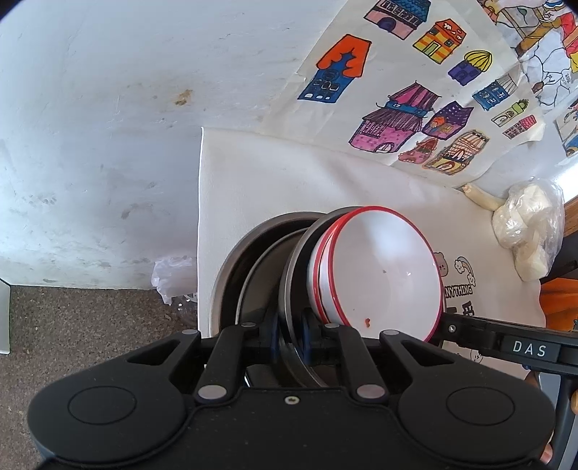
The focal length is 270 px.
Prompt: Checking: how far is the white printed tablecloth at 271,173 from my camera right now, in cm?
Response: 23.9 cm

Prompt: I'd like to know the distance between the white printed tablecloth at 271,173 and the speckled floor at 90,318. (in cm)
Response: 72.9 cm

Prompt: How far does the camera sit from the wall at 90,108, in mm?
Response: 168 mm

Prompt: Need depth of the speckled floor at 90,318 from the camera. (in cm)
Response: 60.9 cm

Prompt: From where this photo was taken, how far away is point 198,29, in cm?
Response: 13.8 cm

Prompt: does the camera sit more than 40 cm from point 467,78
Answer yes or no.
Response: no

